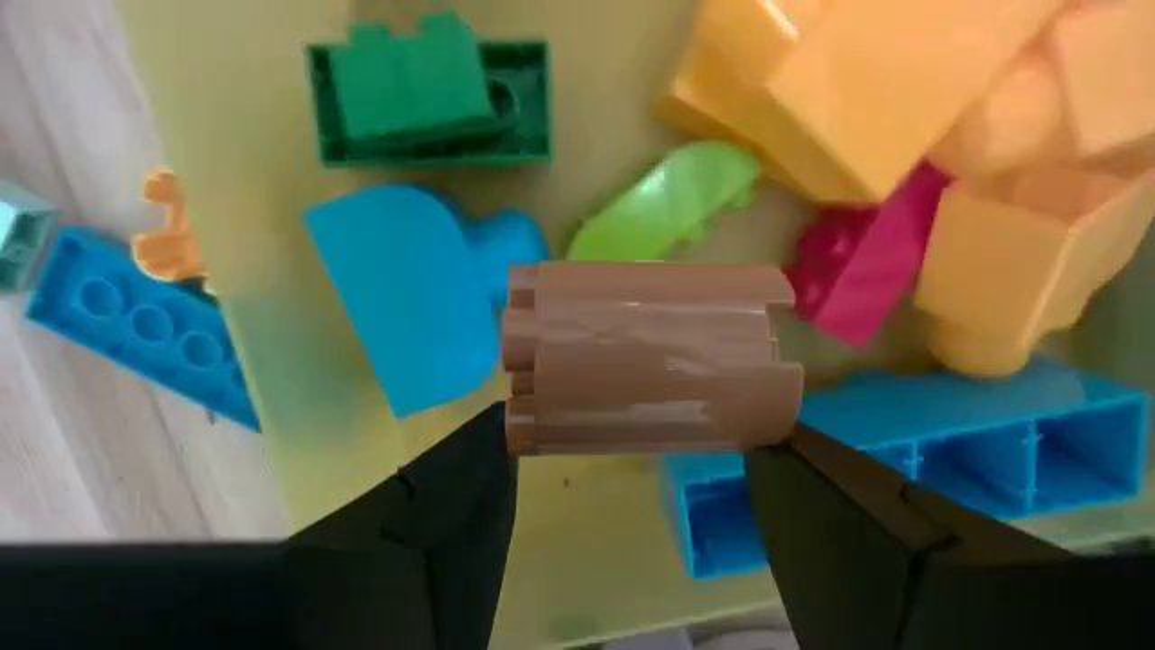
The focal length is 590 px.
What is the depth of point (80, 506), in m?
0.204
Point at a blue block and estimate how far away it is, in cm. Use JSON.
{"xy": [141, 322], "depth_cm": 18.0}
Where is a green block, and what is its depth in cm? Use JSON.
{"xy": [26, 210], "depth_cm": 17.1}
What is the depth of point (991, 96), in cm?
12.6
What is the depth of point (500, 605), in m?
0.165
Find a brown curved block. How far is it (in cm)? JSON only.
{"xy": [646, 369], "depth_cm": 8.4}
